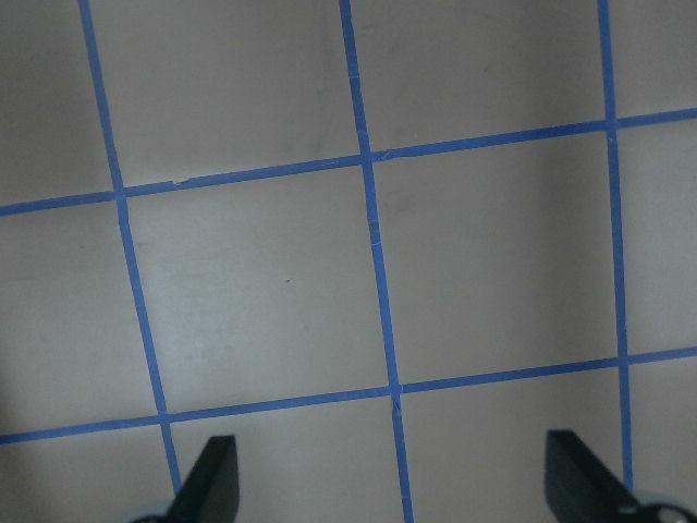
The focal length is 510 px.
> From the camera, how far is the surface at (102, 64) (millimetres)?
482 millimetres.
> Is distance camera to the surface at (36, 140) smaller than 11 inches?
No.
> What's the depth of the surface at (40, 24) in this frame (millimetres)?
477 millimetres.
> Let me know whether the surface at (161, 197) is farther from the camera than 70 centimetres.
No.
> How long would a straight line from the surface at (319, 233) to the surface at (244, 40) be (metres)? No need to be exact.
0.20 metres.
